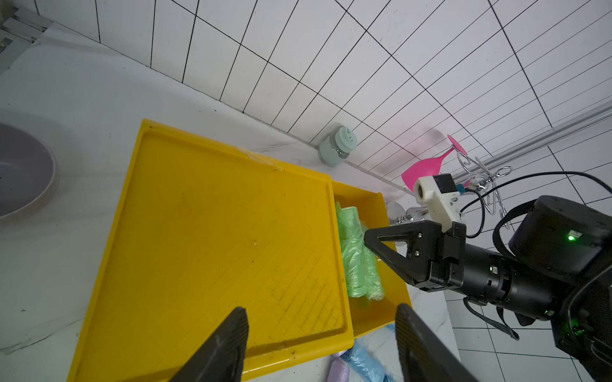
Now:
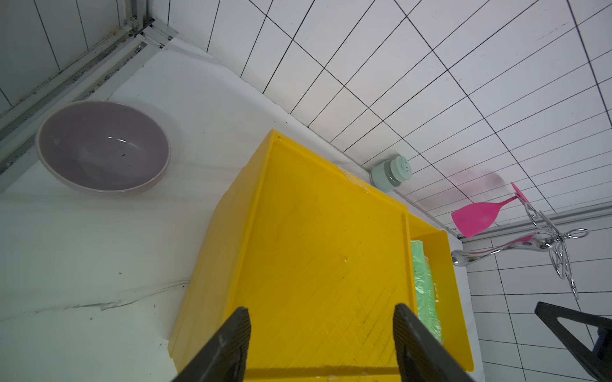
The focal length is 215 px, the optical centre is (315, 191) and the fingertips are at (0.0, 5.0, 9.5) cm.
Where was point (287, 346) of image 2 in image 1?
[180, 344]
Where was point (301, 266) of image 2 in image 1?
[195, 259]
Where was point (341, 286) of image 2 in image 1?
[250, 269]
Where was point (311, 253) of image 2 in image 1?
[209, 244]
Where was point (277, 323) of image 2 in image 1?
[164, 324]
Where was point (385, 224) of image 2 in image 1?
[305, 198]
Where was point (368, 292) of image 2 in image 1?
[285, 269]
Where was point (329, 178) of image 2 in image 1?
[229, 162]
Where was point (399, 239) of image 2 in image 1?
[324, 210]
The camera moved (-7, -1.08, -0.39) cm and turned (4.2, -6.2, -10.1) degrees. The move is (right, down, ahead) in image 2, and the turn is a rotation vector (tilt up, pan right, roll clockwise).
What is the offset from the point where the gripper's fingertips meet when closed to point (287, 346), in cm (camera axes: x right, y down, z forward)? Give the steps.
In image 1: (180, 344)
Lens distortion: small
Corrected for the turn = (180, 344) rotated by (-4.2, 6.2, 10.1) degrees = (180, 333)
Parallax in x = 180 - 287 = -107 px
Pixels from centre = 180 - 315 = -135 px
Depth = (focal length * move right - pixels from centre * move ahead) / parallax = (215 * (-7) - (-135) * (-0.39)) / (-107) = (-1505 - 52.65) / (-107) = -1557.65 / (-107) = 14.6 cm
Right of the camera ≈ -1.9 cm
Down from the camera ≈ 9.9 cm
From the fingertips = (right, down, depth) - fingertips = (-1.9, 9.9, 14.6) - (0.0, 5.0, 9.5) = (-1.9, 4.9, 5.1) cm
Between the fingers? no
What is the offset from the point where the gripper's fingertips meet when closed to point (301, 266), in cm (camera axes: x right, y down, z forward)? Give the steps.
In image 1: (195, 259)
Lens distortion: small
Corrected for the turn = (195, 259) rotated by (-4.2, 6.2, 10.1) degrees = (211, 253)
Parallax in x = 211 - 301 = -90 px
Pixels from centre = 211 - 315 = -104 px
Depth = (focal length * move right - pixels from centre * move ahead) / parallax = (215 * (-7) - (-104) * (-0.39)) / (-90) = (-1505 - 40.56) / (-90) = -1545.56 / (-90) = 17.2 cm
Right of the camera ≈ -1.1 cm
Down from the camera ≈ 5.6 cm
From the fingertips = (right, down, depth) - fingertips = (-1.1, 5.6, 17.2) - (0.0, 5.0, 9.5) = (-1.1, 0.6, 7.7) cm
Between the fingers? no
